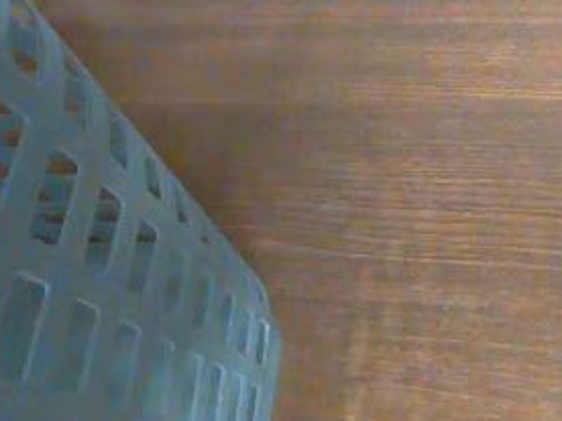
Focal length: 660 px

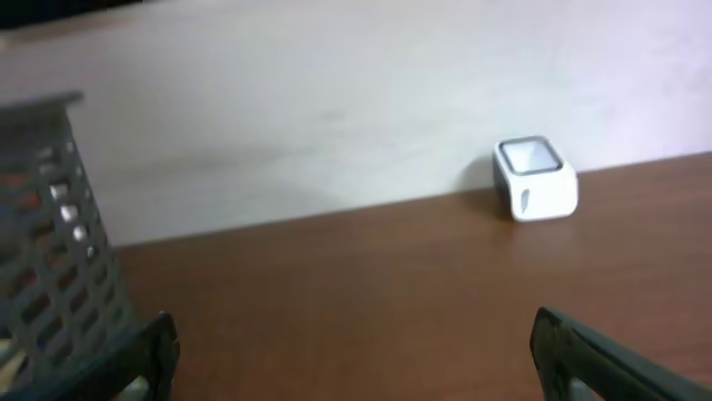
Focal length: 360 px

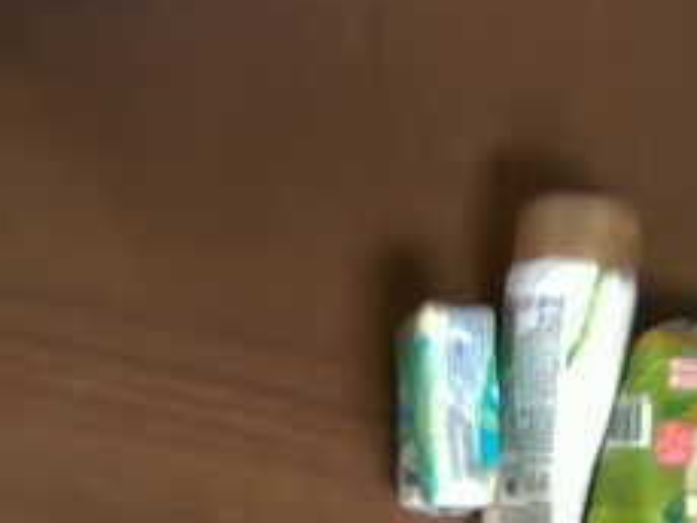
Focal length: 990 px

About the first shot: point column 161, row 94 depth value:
20.1 in
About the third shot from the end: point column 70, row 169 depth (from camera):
7.9 in
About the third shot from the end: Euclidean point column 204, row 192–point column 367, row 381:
6.8 in
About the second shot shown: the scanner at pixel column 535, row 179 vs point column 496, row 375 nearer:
point column 496, row 375
